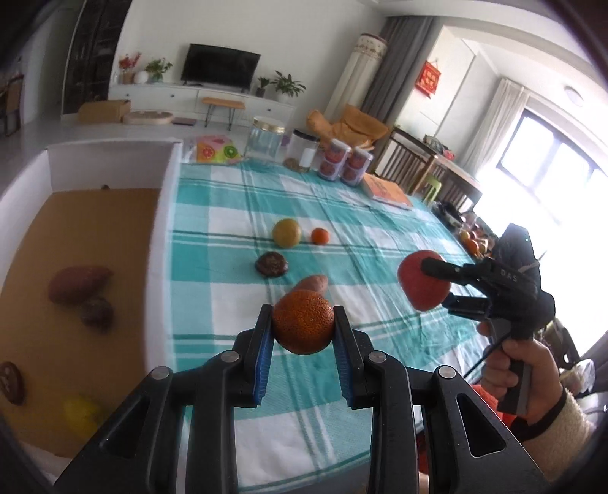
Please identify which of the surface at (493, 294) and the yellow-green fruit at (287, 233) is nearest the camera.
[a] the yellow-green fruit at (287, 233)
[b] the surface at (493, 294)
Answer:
[b] the surface at (493, 294)
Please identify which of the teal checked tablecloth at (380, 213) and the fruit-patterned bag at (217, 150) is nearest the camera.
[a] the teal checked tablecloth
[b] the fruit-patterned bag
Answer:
[b] the fruit-patterned bag
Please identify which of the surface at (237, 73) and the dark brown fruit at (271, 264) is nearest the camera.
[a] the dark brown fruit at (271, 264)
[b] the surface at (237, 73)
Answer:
[a] the dark brown fruit at (271, 264)
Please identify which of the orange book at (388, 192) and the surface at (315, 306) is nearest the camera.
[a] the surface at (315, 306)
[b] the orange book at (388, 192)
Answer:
[a] the surface at (315, 306)
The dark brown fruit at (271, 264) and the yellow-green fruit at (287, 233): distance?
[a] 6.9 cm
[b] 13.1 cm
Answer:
[a] 6.9 cm
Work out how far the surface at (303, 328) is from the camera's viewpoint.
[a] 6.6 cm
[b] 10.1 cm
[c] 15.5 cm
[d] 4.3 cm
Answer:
[b] 10.1 cm
